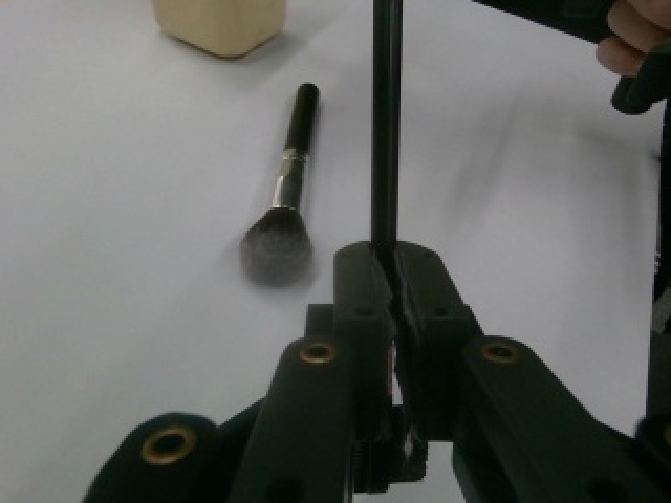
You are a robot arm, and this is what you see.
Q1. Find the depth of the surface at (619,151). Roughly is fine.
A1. About 14 inches

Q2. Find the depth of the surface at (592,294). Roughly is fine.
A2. About 10 inches

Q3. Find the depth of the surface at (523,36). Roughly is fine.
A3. About 17 inches

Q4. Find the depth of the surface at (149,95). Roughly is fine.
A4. About 12 inches

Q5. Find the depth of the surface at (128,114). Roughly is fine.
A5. About 11 inches

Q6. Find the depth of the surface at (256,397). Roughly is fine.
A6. About 7 inches

